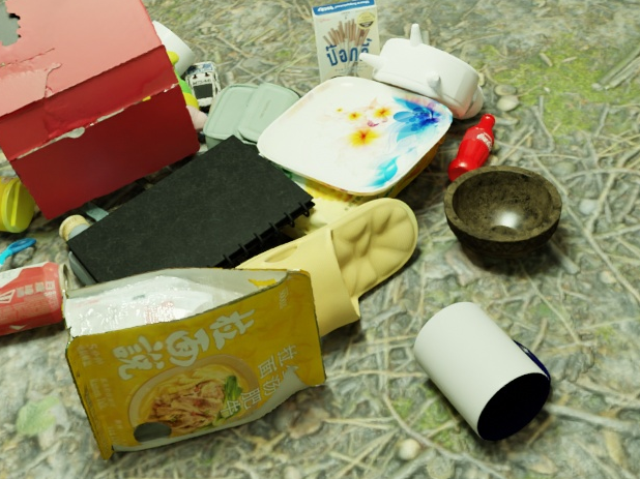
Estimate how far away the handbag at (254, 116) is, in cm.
121.7
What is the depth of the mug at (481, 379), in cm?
86.4
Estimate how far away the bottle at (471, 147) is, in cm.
114.2
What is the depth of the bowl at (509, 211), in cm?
102.0
